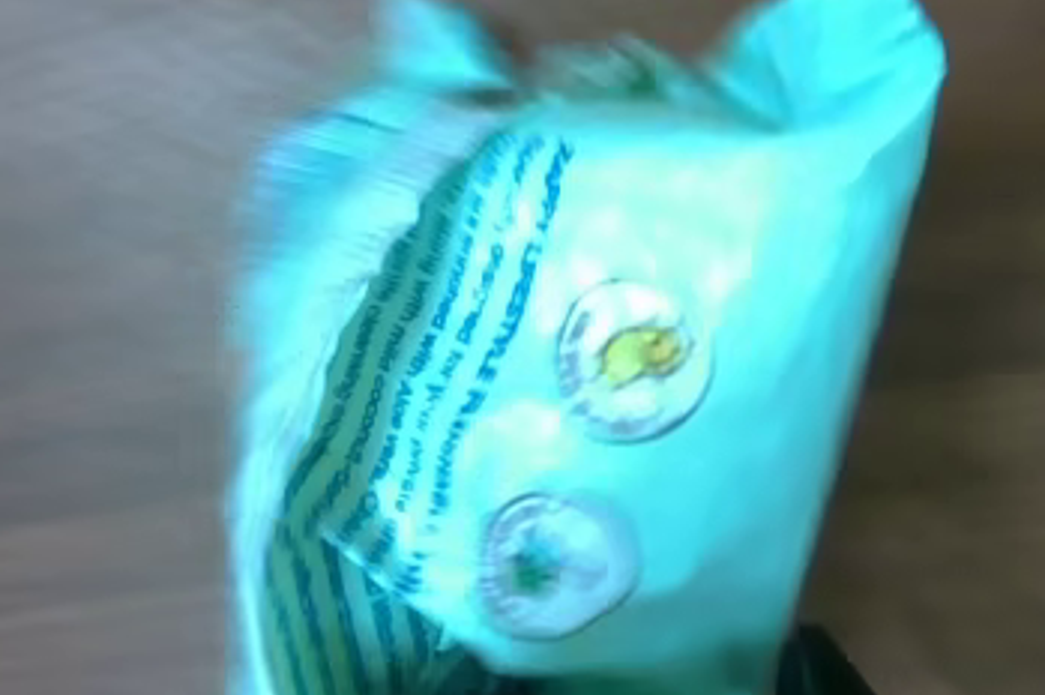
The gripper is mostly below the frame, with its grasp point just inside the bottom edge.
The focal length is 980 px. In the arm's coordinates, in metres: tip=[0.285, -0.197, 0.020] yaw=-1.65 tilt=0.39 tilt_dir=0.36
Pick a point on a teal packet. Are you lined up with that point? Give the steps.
Teal packet: at (573, 262)
Spot straight below the gripper: (648, 684)
Gap right in the picture ~ -0.005 m
Gap up in the picture ~ 0.041 m
Picture right, in the arm's axes = (cos(yaw), sin(yaw)) = (cos(-1.65), sin(-1.65)) = (-0.079, -0.997)
Picture up, in the arm's axes = (-sin(yaw), cos(yaw)) = (0.997, -0.079)
Move = gap right * picture right + gap up * picture up = -0.005 * (-0.079, -0.997) + 0.041 * (0.997, -0.079) = (0.041, 0.002) m
Target = tip + move = (0.285, -0.197) + (0.041, 0.002) = (0.326, -0.195) m
Distance to move = sqrt(0.041**2 + 0.002**2) = 0.041 m
Lined up (within 0.02 m)? 0.041 >= 0.02, so no
